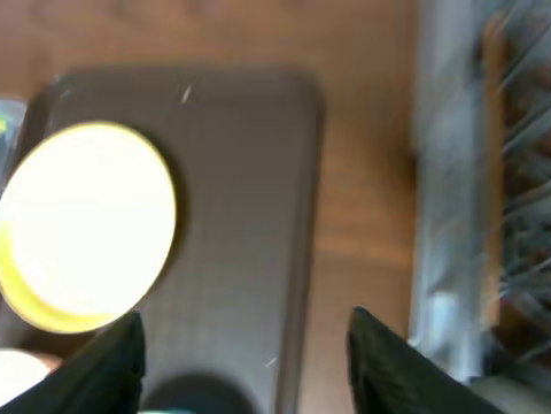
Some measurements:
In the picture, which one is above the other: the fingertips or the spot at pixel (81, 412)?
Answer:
The fingertips.
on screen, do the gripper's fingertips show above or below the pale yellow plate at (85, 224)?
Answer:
Below.
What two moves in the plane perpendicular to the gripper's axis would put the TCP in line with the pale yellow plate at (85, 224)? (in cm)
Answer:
14.6 centimeters to the left, 9.1 centimeters down.
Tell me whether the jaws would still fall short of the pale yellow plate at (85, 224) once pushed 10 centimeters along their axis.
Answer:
Yes.
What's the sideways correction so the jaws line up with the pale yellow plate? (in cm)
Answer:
14.6 centimeters to the left.
